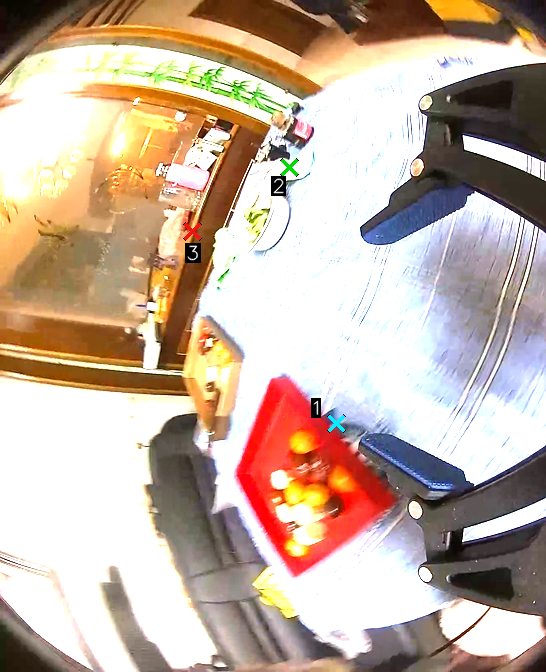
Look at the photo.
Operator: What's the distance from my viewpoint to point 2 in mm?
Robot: About 418 millimetres
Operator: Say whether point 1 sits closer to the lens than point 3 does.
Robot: Yes
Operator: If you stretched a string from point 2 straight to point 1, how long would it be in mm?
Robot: About 455 millimetres
